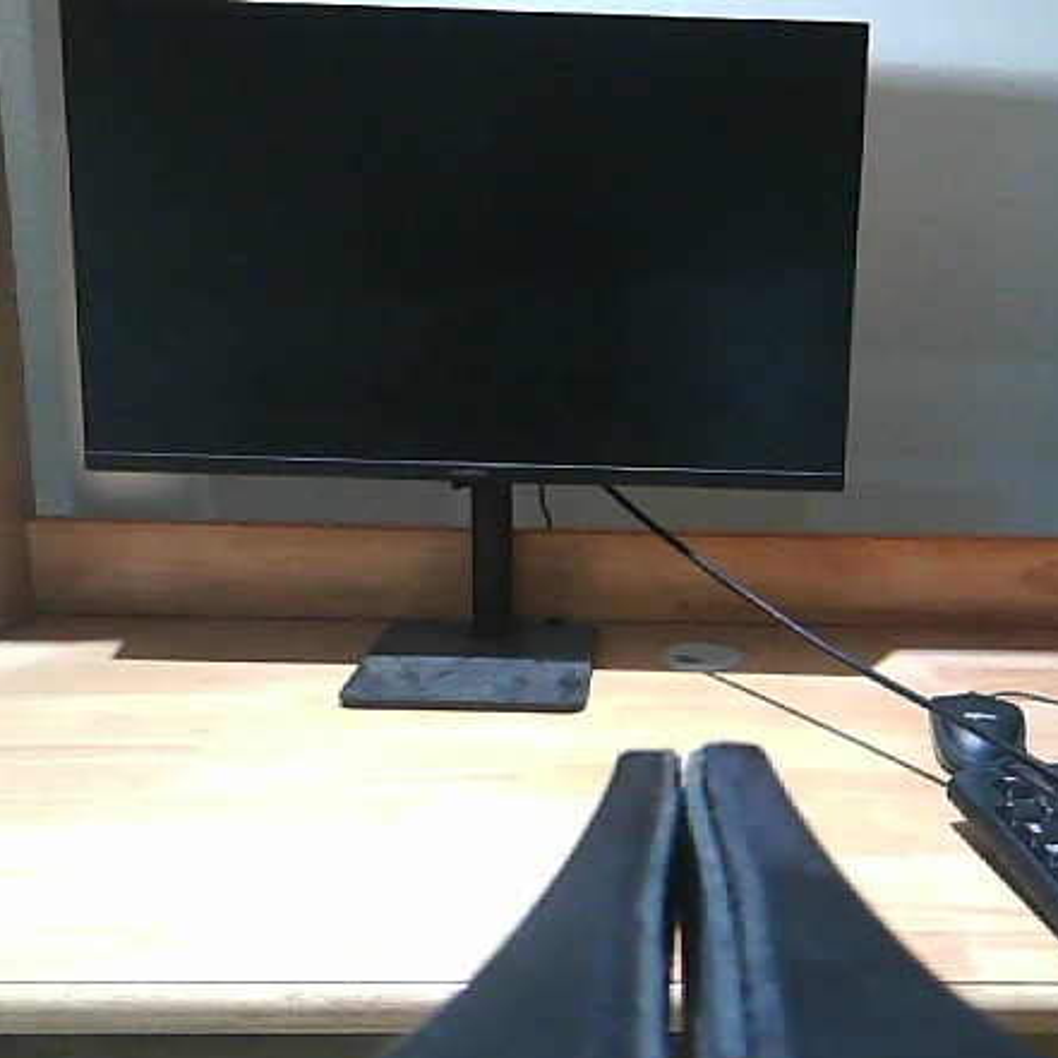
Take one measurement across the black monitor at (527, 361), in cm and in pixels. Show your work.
Actual size ≈ 52.8 cm
Edge pixels: (75, 346), (847, 373)
Size in the image = √((847 − 75)² + (373 − 346)²) = 772 px
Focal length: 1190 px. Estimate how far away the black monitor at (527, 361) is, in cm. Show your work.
Depth = focal length × actual size ÷ size in the image = 1190 × 52.8 ÷ 772 = 81.4 cm
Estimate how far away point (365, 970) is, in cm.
55.4
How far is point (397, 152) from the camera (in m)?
0.80
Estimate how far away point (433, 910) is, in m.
0.60
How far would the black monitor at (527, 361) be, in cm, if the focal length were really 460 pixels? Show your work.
Depth = focal length × actual size ÷ size in the image = 460 × 52.8 ÷ 772 = 31.5 cm
